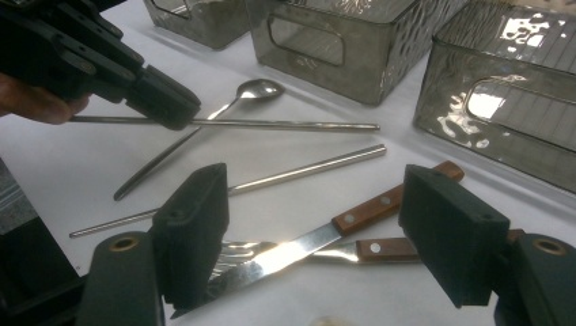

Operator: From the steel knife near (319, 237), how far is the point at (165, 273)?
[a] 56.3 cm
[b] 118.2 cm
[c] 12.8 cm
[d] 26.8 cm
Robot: c
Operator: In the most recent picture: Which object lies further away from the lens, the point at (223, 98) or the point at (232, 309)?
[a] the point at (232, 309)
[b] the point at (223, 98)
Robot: b
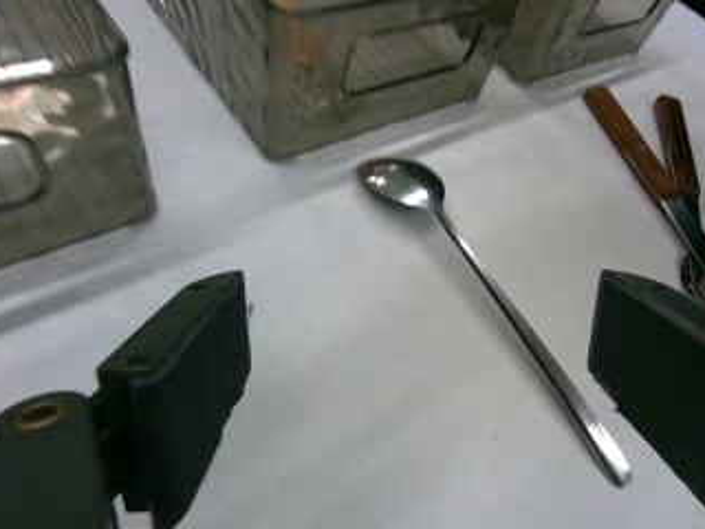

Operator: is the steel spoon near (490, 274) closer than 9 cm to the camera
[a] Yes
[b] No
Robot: b
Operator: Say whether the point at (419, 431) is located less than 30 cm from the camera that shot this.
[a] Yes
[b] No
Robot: a
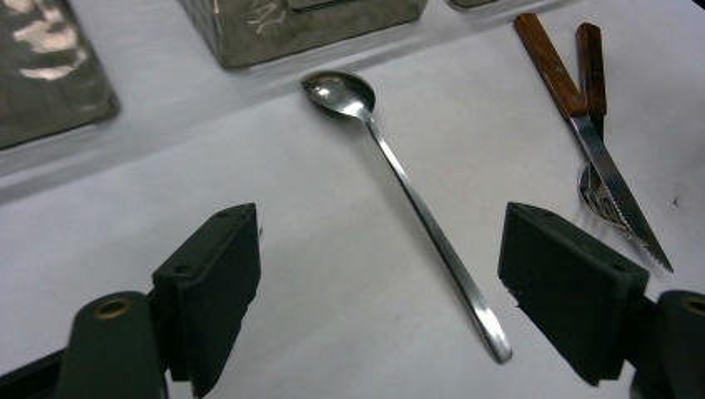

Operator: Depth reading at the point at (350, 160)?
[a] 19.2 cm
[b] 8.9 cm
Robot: a
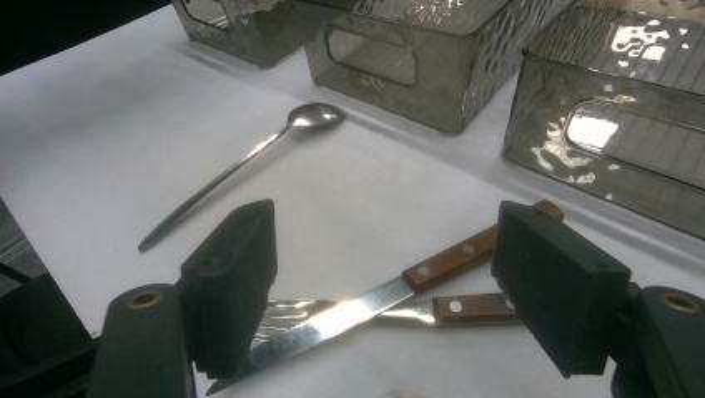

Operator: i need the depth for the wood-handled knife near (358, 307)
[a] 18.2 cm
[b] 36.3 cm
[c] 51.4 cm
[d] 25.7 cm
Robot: a
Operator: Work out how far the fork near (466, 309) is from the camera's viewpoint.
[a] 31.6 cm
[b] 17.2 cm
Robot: b
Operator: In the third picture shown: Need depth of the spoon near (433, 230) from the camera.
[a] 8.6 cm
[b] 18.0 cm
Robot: b
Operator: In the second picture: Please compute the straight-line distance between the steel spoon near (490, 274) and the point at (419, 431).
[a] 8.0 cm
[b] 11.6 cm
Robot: a
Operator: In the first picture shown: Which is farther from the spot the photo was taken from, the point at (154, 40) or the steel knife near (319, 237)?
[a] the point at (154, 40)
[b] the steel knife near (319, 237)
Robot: a
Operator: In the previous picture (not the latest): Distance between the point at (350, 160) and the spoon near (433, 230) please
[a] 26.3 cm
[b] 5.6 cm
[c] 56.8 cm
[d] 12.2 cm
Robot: b
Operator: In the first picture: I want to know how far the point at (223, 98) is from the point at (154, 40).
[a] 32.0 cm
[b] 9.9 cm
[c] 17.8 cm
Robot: c
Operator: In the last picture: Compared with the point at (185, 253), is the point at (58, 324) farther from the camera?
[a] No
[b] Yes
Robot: b
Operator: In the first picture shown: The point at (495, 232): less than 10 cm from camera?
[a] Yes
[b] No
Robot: a
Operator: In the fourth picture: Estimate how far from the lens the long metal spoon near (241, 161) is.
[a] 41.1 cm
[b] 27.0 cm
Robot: b
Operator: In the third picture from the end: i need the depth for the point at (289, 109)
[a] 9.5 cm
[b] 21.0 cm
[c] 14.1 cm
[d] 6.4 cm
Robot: b
